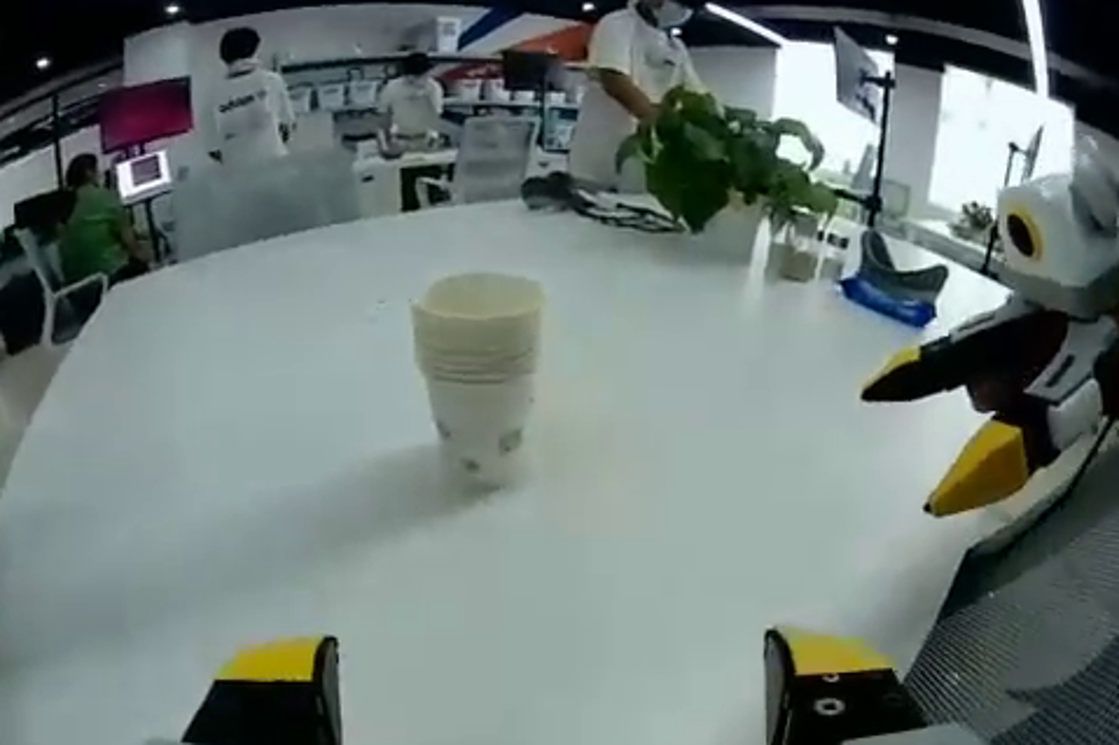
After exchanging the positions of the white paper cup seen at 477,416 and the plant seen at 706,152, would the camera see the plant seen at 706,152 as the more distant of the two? No.
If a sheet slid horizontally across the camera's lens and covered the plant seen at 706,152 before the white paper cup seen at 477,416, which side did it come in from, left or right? Right.
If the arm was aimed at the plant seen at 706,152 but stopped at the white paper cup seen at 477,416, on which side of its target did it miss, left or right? Left.
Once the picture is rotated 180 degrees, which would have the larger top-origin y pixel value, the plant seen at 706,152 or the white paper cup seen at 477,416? The plant.
